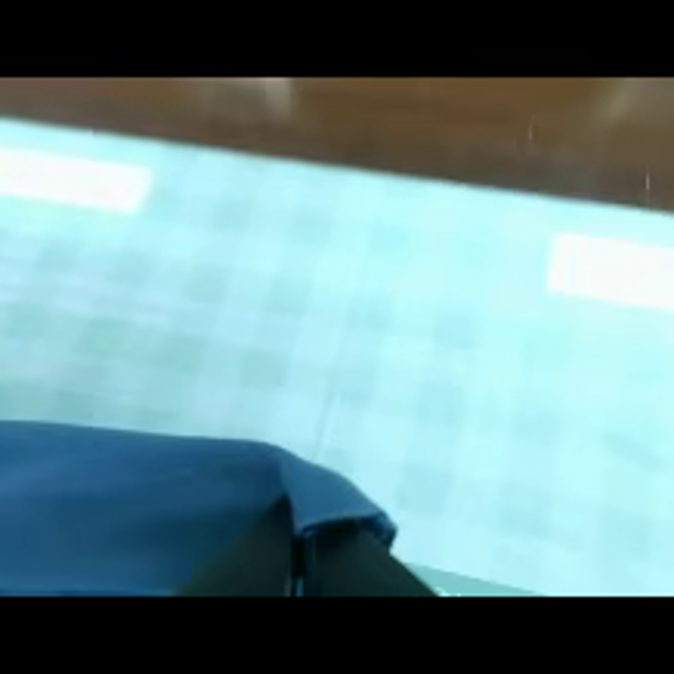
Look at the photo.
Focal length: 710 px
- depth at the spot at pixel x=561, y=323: 65.0cm
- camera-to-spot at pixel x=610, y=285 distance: 66.5cm
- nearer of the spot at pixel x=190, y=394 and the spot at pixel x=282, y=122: The spot at pixel x=190, y=394
